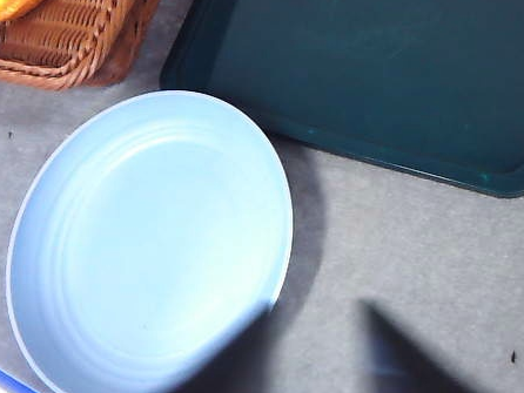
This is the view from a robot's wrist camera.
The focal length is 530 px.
Identify whether the whole tray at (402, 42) is left or right of the gripper in the image. Return JSON. -> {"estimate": "right"}
Where along the depth axis is the whole tray, counting from the camera in centimeters? Return JSON. -> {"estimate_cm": 32.8}
I need the distance between the fingertips and the plate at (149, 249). Give it in centimeters. Return JSON. -> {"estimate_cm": 24.8}
